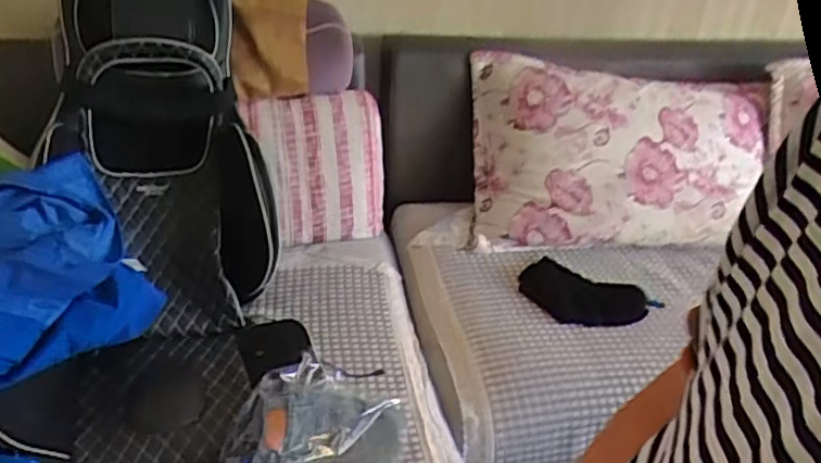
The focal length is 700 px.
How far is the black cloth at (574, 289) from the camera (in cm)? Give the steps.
Endpoints: (517, 276), (644, 317)
Actual size ~ 31.0 cm
Size in pixels = sqrt((644 - 517)**2 + (317 - 276)**2) = 133 px
Depth = focal length * actual size / size in pixels = 700 * 31.0 / 133 = 163.2 cm
